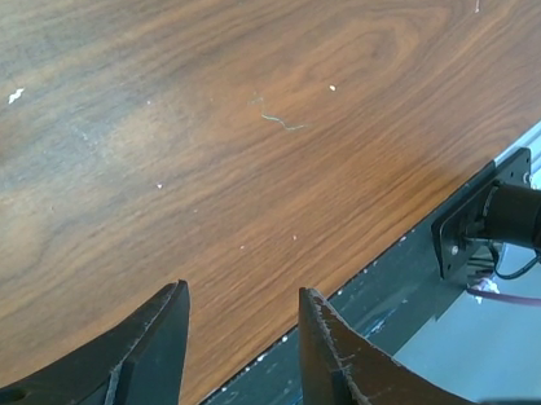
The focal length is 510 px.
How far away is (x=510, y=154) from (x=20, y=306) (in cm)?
53.8

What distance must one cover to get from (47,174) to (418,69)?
1.037 ft

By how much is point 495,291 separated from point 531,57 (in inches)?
10.92

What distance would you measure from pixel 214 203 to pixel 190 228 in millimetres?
21

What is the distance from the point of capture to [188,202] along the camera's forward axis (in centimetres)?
30.3

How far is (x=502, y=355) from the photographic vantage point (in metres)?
0.691

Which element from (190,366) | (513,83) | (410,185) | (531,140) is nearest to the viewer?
(190,366)

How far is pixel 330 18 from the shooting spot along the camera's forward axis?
350mm

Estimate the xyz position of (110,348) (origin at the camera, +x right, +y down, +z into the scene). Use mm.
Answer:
(-30, 27, 92)

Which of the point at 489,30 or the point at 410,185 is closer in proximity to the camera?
the point at 410,185

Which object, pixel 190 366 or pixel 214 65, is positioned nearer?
pixel 214 65

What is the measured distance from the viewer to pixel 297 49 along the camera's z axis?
1.098 ft

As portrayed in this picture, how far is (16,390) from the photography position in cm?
7.2

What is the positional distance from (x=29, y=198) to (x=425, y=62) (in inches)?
13.33

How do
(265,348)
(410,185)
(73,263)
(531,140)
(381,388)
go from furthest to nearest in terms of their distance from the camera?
(531,140)
(410,185)
(265,348)
(73,263)
(381,388)

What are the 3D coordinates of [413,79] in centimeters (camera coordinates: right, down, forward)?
(12.1, -10.4, 43.0)

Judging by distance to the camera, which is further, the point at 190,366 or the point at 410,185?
the point at 410,185

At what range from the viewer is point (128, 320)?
109 mm

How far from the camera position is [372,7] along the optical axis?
37.6 centimetres

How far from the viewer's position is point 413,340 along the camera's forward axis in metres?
0.515

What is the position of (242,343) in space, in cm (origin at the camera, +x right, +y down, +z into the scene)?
(-2.0, 10.1, 35.9)

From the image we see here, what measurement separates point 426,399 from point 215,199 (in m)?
0.254

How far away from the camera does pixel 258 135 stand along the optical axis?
328 mm
